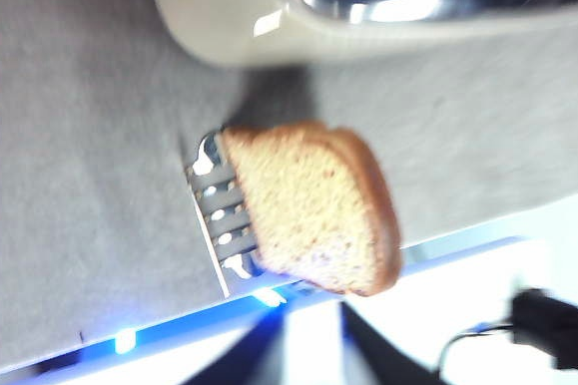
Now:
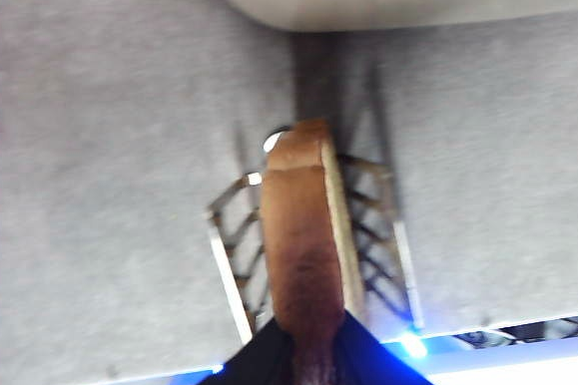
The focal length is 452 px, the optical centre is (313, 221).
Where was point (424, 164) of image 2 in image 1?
hidden
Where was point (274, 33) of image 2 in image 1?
[203, 65]
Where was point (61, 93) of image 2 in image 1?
[38, 107]
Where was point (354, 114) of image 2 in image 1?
[261, 121]
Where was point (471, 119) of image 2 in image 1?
[333, 124]
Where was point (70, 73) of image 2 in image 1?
[46, 92]
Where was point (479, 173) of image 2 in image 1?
hidden
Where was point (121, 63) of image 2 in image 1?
[88, 84]
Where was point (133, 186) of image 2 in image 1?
[99, 179]
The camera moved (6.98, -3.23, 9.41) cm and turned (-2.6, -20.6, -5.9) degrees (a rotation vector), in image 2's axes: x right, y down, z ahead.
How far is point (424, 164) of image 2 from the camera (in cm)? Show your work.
In image 1: hidden, so can't triangulate
Estimated depth ≈ 24.6 cm
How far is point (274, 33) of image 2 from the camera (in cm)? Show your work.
In image 1: (203, 65)
Lens distortion: small
With the camera's turn undone = (203, 65) rotated by (2.6, 20.6, 5.9) degrees = (385, 42)
Shift in x = 385 - 274 = 111 px
Pixels from centre = 385 - 313 = 72 px
Depth = (focal length * move right - pixels from centre * move ahead) / shift = (452 * 6.98 - 72 * 9.41) / 111 = (3154.96 - 677.52) / 111 = 2477.44 / 111 = 22.3 cm
